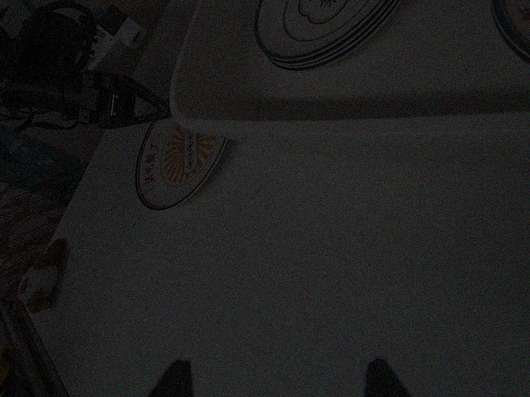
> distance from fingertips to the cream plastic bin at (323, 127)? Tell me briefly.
Right now, the cream plastic bin at (323, 127) is 0.145 m from the gripper tips.
